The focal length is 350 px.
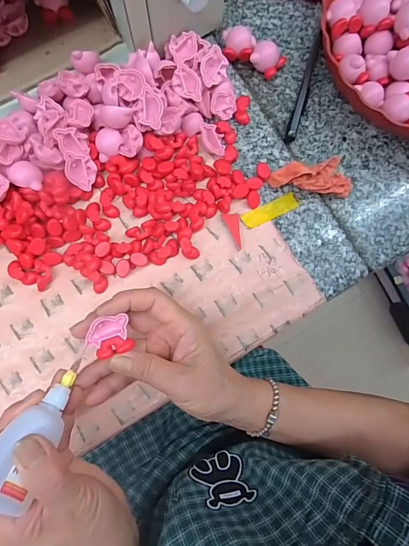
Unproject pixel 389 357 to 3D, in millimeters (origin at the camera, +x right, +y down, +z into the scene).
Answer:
(599, 275, 1125)

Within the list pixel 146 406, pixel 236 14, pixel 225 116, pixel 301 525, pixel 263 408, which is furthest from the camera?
pixel 236 14

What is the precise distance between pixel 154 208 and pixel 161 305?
108 mm

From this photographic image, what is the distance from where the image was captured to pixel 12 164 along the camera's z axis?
32.1 centimetres

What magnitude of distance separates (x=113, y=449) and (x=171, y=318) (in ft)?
0.656

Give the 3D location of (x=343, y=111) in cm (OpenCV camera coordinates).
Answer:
(15.8, -18.3, 39.5)

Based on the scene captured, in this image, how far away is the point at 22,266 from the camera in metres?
0.332

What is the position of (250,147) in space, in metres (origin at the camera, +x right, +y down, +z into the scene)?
(0.050, -0.136, 0.376)

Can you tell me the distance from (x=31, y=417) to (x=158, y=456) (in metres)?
0.205

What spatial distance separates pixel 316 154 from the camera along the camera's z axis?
15.17 inches

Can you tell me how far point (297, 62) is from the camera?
40.4 cm

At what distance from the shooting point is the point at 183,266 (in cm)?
34.6

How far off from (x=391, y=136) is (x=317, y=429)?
0.322 m

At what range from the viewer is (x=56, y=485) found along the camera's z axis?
0.217 m

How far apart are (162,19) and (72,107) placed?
0.403 feet

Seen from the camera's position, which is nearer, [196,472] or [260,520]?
[260,520]

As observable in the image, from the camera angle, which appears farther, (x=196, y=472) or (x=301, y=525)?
(x=196, y=472)

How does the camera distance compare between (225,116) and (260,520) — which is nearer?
(260,520)

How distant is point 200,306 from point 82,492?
0.577 feet

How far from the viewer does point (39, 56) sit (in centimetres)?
36.5

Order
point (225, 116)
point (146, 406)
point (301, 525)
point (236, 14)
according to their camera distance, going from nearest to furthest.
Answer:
1. point (301, 525)
2. point (146, 406)
3. point (225, 116)
4. point (236, 14)

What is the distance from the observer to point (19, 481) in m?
0.219

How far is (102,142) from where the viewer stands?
34.4 centimetres
